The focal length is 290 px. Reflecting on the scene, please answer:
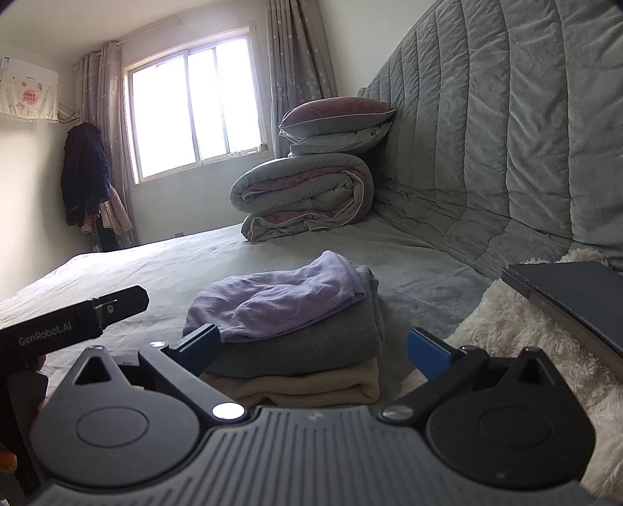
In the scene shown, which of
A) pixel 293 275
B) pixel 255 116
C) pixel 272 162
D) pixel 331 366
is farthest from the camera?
pixel 255 116

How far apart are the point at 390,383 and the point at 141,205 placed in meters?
2.854

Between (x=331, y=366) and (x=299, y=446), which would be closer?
(x=299, y=446)

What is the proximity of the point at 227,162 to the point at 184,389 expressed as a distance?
102.99 inches

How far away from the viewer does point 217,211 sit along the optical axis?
2.517 meters

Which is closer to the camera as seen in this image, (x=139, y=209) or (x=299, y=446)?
(x=299, y=446)

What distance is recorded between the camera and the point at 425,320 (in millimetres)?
337

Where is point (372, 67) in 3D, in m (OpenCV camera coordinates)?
(0.306, -0.982, 1.245)

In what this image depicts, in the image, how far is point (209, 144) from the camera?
97.55 inches

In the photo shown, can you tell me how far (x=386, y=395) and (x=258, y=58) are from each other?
2757mm

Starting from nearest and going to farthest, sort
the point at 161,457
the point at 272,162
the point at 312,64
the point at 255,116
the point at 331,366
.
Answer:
the point at 161,457
the point at 331,366
the point at 272,162
the point at 312,64
the point at 255,116

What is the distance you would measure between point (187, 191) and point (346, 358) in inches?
102.01

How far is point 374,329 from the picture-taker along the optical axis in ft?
0.812

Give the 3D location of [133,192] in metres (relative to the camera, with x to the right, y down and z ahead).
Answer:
(-1.748, -0.640, 2.386)

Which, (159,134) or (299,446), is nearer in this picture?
(299,446)

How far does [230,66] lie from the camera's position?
226.2 cm

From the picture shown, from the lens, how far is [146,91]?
2.226m

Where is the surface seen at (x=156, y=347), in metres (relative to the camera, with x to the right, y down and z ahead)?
(-0.053, 0.030, 0.084)

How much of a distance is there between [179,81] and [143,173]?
0.986 meters

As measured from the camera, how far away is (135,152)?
2361mm

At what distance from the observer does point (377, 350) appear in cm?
24.2

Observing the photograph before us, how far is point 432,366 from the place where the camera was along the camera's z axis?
0.326ft

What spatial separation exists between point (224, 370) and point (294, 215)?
0.788 meters
